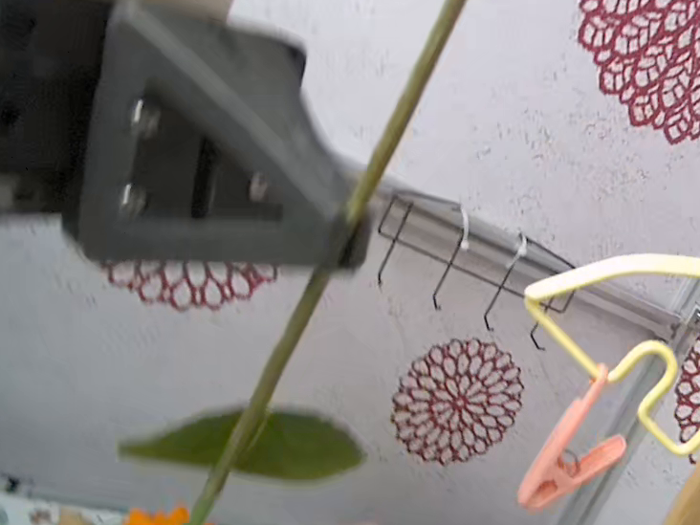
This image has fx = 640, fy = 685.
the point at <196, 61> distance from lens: 17.2 cm
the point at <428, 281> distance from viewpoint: 73.2 cm
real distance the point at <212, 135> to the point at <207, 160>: 1.7 cm
